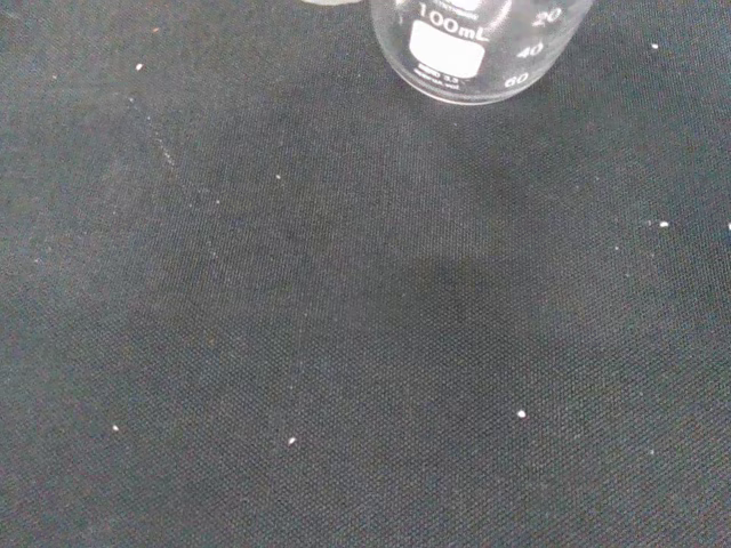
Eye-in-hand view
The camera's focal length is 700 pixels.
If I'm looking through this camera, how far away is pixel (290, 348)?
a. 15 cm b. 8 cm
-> a. 15 cm
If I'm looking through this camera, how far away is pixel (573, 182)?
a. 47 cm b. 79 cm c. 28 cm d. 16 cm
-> d. 16 cm
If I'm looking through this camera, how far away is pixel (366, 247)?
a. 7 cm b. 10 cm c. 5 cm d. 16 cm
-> d. 16 cm
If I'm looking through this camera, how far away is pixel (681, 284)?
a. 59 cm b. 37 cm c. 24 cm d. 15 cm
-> d. 15 cm
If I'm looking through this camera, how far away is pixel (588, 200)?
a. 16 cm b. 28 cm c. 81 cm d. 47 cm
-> a. 16 cm
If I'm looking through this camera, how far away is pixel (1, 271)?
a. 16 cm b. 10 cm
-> a. 16 cm
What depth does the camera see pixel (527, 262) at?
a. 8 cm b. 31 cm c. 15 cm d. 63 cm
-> c. 15 cm
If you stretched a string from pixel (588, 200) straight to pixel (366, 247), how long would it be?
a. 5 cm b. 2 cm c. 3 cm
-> a. 5 cm
